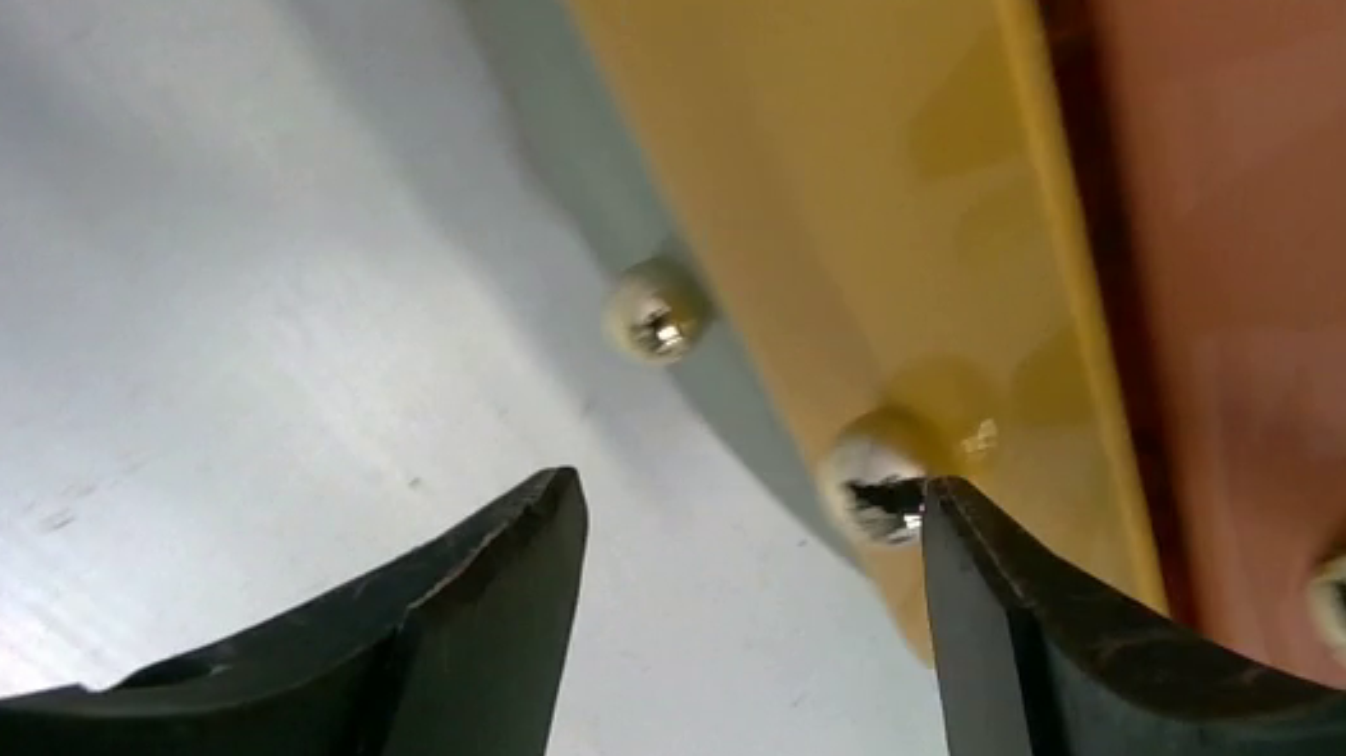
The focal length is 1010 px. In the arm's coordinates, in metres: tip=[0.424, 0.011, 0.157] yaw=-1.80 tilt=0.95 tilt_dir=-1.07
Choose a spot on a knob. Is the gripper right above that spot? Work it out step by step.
Knob: pixel (882, 471)
Where the gripper would land: (366, 333)
Gap right in the picture ≈ 0.017 m
Gap up in the picture ≈ 0.003 m
Picture right, in the arm's axes = (cos(yaw), sin(yaw)) = (cos(-1.80), sin(-1.80)) = (-0.227, -0.974)
Picture up, in the arm's axes = (-sin(yaw), cos(yaw)) = (0.974, -0.227)
Move = gap right × picture right + gap up × picture up = 0.017 × (-0.227, -0.974) + 0.003 × (0.974, -0.227) = (-0.001, -0.017) m
New position = tip + move = (0.424, 0.011) + (-0.001, -0.017) = (0.423, -0.006) m
Distance to move = √((-0.001)² + (-0.017)²) = 0.017 m
Lined up (within 0.02 m)? 0.017 < 0.02, so yes
